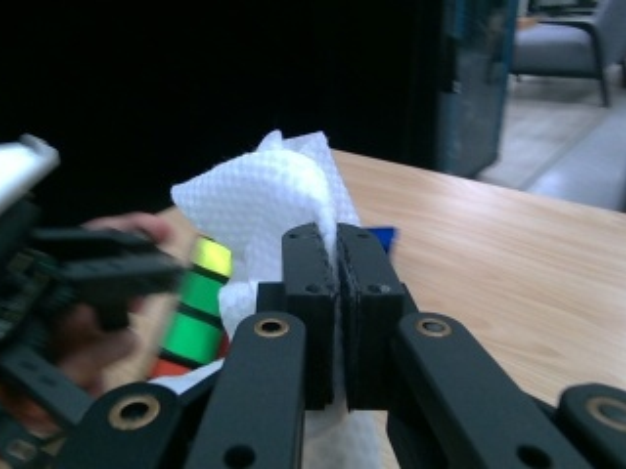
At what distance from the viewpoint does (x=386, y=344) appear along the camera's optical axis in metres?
0.078

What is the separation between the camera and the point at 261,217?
124 millimetres

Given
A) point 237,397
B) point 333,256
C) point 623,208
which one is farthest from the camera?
point 623,208

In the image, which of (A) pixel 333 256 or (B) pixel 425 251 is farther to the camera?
(B) pixel 425 251

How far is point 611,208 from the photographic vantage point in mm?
1678

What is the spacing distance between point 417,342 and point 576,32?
3259 millimetres

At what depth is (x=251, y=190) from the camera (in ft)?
0.411

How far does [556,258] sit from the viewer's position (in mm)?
412

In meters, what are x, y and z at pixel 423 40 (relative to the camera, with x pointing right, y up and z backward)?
(0.347, 0.616, -1.360)

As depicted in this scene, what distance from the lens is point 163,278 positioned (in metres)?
0.200

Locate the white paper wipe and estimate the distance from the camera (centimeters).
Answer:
(263, 194), 12.2 centimeters

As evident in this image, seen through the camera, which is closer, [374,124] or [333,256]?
[333,256]

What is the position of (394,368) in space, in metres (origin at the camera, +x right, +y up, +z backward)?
(0.014, -0.024, -0.077)

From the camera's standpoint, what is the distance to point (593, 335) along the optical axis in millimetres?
327

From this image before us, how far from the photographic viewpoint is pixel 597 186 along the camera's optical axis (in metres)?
1.848

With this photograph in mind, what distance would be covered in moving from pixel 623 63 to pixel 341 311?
12.839 feet

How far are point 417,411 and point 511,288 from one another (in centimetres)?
35.0

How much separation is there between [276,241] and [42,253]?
130 mm
